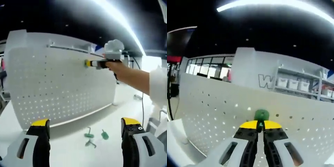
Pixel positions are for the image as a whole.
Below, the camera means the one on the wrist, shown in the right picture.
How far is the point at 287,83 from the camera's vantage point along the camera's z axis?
1886 mm

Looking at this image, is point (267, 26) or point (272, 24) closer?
point (272, 24)

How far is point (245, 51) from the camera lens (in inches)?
109.05

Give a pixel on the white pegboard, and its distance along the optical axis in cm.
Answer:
[210, 115], 15.0 cm

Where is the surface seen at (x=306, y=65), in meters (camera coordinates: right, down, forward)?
(2.119, -0.737, 2.166)

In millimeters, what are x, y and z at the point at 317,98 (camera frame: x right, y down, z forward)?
(1961, 439, 1464)

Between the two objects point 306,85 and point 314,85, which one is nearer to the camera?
point 306,85

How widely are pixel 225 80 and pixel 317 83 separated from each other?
349.8cm

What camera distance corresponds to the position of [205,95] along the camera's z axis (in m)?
0.157

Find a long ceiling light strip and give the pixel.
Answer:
[295, 4]

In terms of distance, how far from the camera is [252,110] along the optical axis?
0.407ft

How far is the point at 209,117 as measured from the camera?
5.95 inches

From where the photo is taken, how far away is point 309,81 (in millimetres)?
2086

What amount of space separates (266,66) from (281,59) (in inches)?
24.51

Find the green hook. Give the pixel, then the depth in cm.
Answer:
(261, 115), 11.4 cm

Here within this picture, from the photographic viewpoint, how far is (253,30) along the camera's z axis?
1.799 metres

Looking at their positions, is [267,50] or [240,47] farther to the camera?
[240,47]

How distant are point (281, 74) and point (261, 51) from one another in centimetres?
125.5

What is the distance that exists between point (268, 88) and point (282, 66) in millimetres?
929

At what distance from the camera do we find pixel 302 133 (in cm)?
9.4
